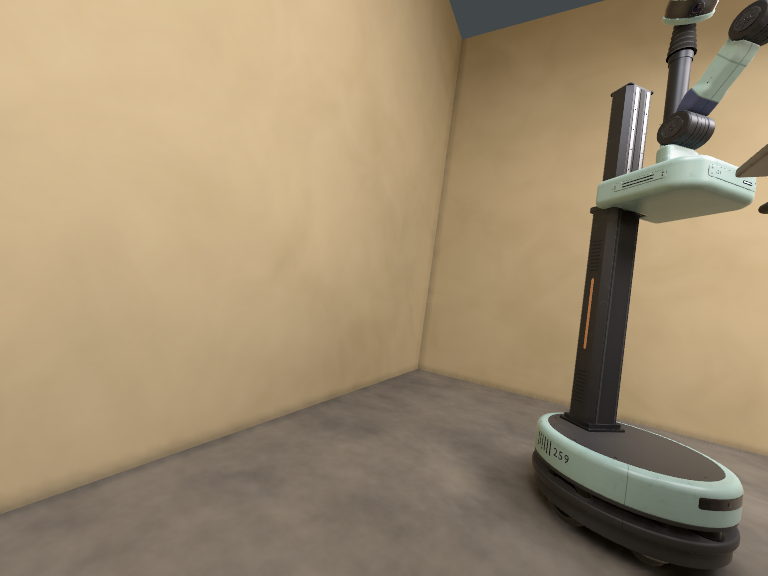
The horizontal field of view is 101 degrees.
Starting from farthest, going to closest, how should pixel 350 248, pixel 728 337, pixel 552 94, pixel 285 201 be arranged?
pixel 552 94, pixel 728 337, pixel 350 248, pixel 285 201

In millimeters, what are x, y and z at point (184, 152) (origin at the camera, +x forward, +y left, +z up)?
(788, 498, 339)

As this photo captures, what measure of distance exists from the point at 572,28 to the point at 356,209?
201.0 centimetres

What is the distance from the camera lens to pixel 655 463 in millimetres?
725

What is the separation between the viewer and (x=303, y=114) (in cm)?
111.5

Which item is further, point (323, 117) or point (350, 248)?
point (350, 248)

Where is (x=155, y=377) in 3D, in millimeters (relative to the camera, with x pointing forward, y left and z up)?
(785, 569, -223)

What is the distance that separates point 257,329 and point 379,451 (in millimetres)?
561

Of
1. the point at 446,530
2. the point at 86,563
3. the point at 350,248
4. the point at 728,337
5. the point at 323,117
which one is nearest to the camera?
the point at 86,563

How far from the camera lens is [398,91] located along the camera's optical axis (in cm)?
167.6

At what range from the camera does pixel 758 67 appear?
163.3 centimetres

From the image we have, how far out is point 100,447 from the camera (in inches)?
27.61

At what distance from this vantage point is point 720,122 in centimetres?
168.3

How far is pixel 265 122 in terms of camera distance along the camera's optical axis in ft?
3.22

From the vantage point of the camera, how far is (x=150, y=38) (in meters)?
0.70

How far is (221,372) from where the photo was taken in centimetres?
94.2

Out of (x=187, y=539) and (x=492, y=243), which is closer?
(x=187, y=539)

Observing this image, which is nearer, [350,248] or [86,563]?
[86,563]

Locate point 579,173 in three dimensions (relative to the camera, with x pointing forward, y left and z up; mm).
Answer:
(1973, -1224, 717)

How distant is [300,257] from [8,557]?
91.2 cm

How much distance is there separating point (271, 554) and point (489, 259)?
1.98m

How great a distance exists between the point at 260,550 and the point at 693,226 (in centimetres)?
234.2

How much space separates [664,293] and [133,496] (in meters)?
2.36
